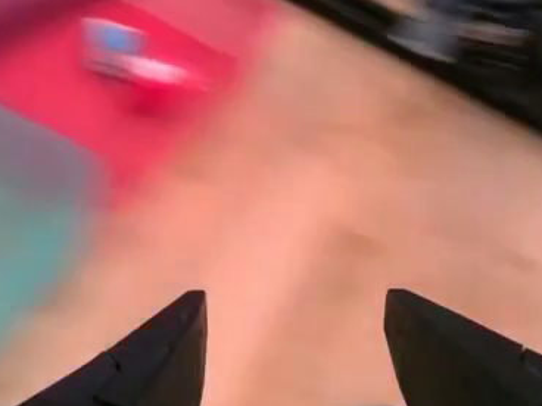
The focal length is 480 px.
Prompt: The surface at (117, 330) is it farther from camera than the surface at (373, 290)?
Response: no

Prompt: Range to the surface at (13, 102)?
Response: 0.353 m

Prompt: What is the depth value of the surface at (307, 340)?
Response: 0.300 m

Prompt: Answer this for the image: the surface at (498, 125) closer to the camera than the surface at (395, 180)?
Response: no

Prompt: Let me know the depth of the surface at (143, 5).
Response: 0.477 m

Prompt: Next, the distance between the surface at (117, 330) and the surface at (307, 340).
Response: 0.117 m

